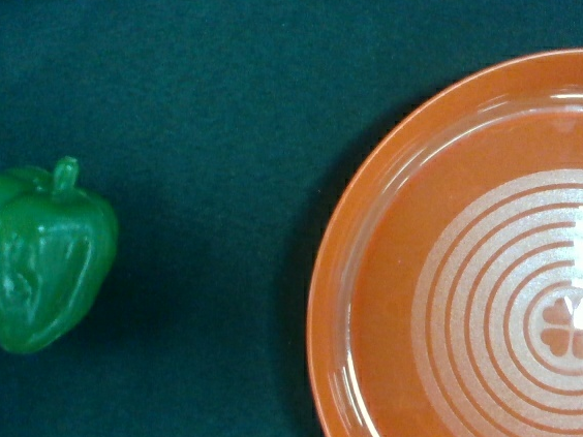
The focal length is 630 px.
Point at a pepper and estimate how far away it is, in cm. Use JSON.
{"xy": [43, 260], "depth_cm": 18.8}
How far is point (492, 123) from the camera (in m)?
0.222
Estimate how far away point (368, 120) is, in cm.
22.7
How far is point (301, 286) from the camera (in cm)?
22.8
